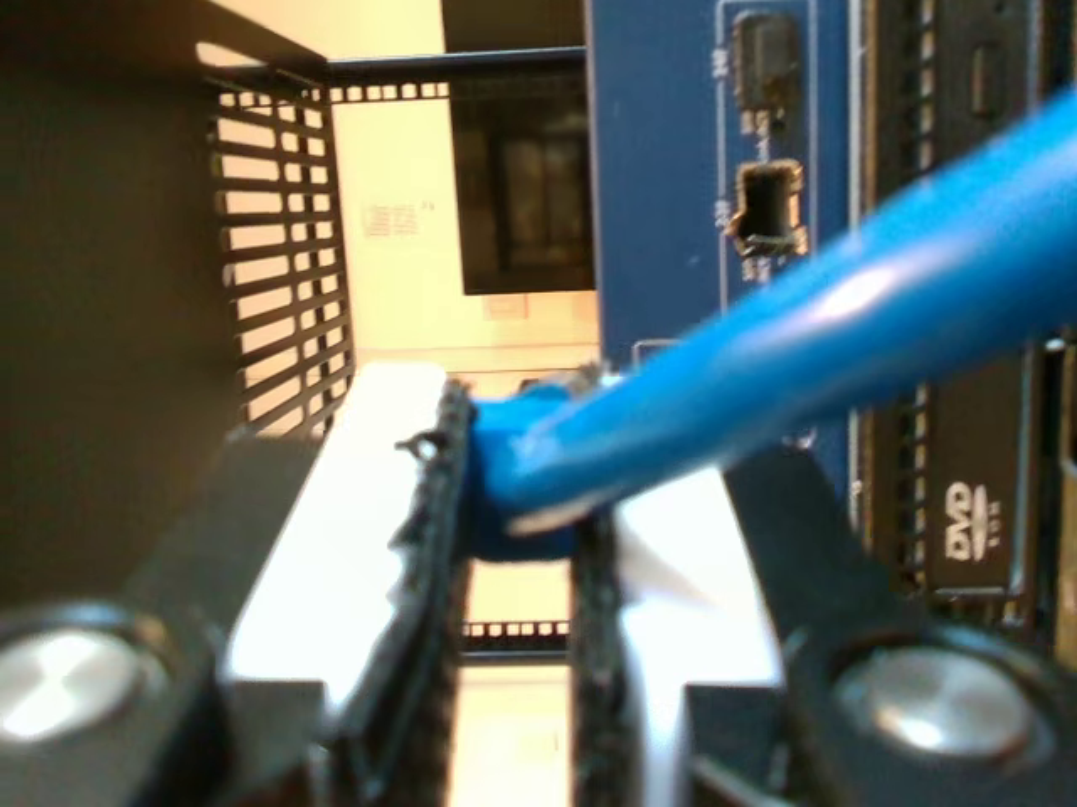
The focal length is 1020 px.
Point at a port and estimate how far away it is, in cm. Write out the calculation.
Pixel: (764, 226)
Endpoints: (762, 163), (768, 257)
Span in pixels = √((768 - 762)² + (257 - 163)²) = 94 px
True span ≈ 1.6 cm
Depth = focal length · true span / span in pixels = 1020 · 1.6 / 94 = 17.4 cm
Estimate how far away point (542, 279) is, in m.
2.596
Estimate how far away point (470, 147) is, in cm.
251.7
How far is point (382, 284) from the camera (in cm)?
265.8
